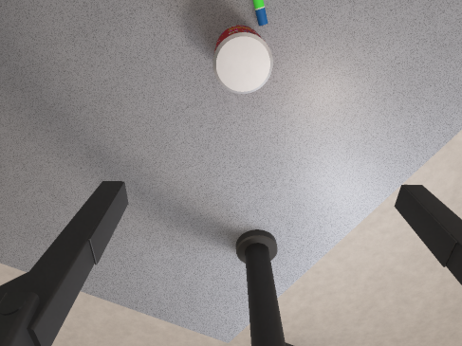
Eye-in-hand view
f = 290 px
distance left right from fingers to the spot at [102, 39]? Reply in plain English. -> The sideways correction needed to align the end effector with the spot at [102, 39] is 20.5 centimetres left.
Measured only along the gripper's pointing direction, how far away from the fingertips is the can at [242, 60]? Reply in plain English. -> Along where the gripper points, the separation between its tips and the can at [242, 60] is 27.2 centimetres.
Operator question: how far should I jog the arm left/right and up/down to center on the spot at [323, 29]? Reply in plain English. -> Lining the jaws up with the spot at [323, 29] requires a translation of 12.9 centimetres right and 2.9 centimetres up.
How far does the TCP still need to travel forward to reach the level of the battery at [259, 6]? Reply in plain English. -> The remaining forward travel before the fingers are even with the battery at [259, 6] is 36.7 centimetres.
Compute the depth of the spot at [102, 39] in camera coordinates. Reply in plain English. -> The z-distance from the camera to the spot at [102, 39] is 43.8 centimetres.
Are you pointing at the battery at [259, 6] closely enough that the miss is under 4.8 centimetres? (yes/no) -> no
